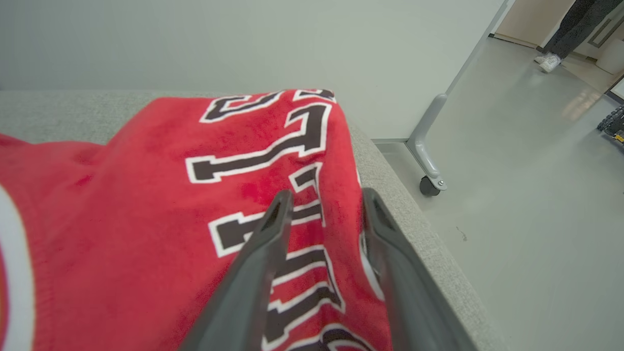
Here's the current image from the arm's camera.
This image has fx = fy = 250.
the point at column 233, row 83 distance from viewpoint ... 49.8 centimeters.
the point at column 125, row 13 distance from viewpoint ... 37.5 centimeters.
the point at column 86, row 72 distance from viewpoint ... 41.5 centimeters.
